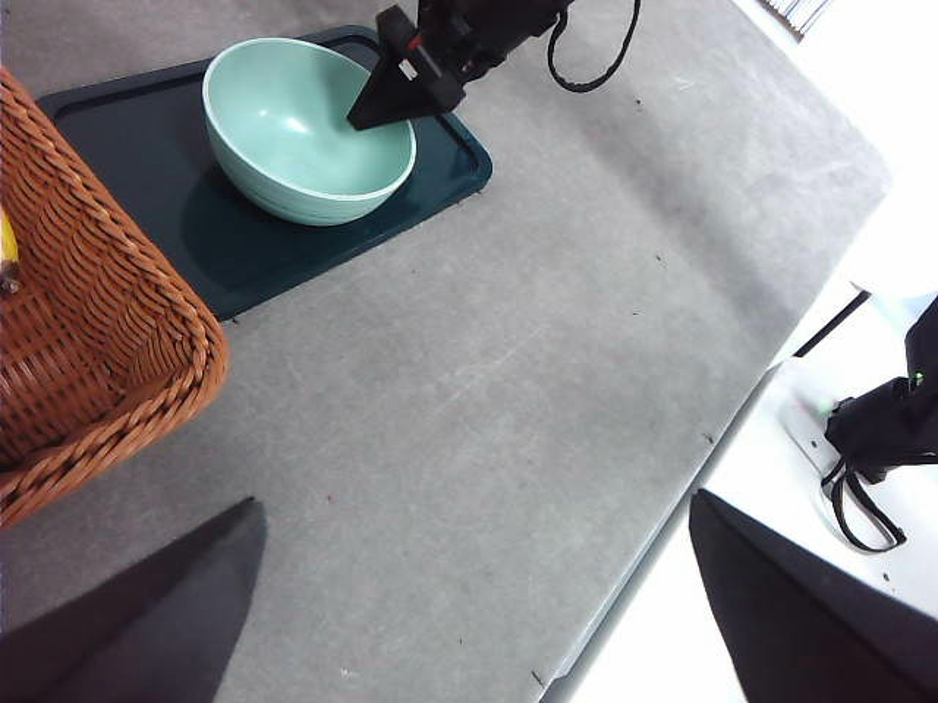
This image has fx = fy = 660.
| left or right from the fingertips to the dark tray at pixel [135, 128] | Left. |
| EE-frame vertical error the dark tray | Up 5.7 cm. |
| Up or down in image to aim the jaws at the teal bowl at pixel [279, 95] | Up. |
| the dark tray forward distance from tips along the gripper's axis | 30.8 cm. |
| tool tip to the wicker basket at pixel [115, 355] along axis | 18.5 cm. |
| end effector lateral offset to the teal bowl | Left 12.7 cm. |
